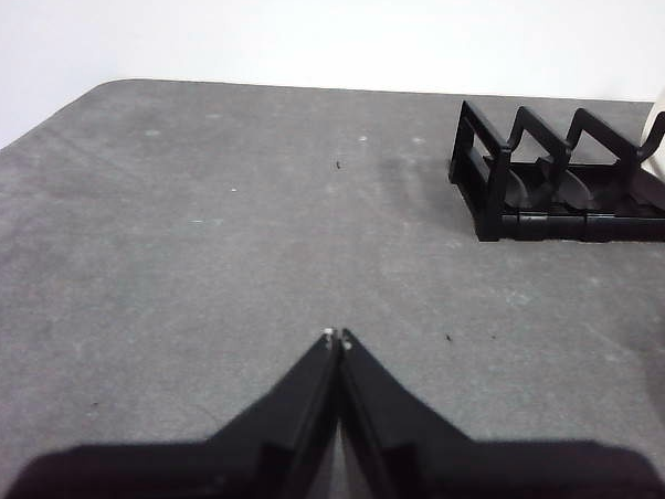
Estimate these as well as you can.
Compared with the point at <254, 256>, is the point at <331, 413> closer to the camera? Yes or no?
Yes.
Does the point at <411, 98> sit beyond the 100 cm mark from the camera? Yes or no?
No.
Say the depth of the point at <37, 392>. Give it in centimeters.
26.2 cm.
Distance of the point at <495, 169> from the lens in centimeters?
37.1 cm.
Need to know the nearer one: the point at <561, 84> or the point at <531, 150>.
The point at <531, 150>.
